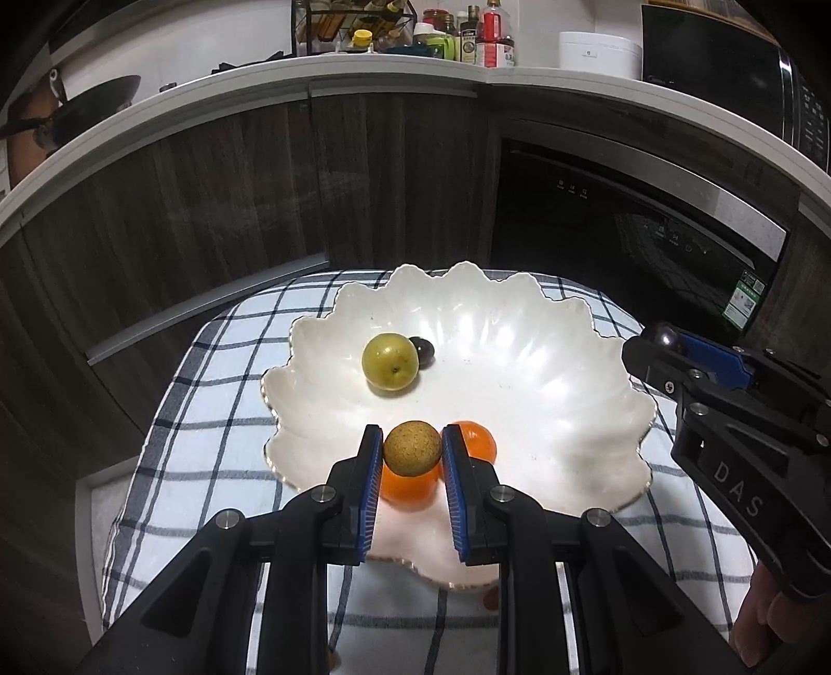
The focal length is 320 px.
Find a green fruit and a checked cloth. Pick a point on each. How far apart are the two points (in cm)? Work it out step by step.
Green fruit: at (390, 361), depth ~ 25.4 cm
Checked cloth: at (208, 415), depth ~ 25.6 cm
Offset across the image ~ 18.5 cm
Depth offset = 25.6 - 25.4 = 0.2 cm
Distance = sqrt(offset across the image**2 + depth offset**2) = sqrt(18.5**2 + 0.2**2) = 18.5 cm
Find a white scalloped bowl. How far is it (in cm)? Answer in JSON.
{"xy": [545, 364], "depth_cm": 28.7}
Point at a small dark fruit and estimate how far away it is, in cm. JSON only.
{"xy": [421, 349], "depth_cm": 28.7}
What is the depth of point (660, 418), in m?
0.243
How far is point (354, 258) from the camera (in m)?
0.648
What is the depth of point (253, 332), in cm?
34.4
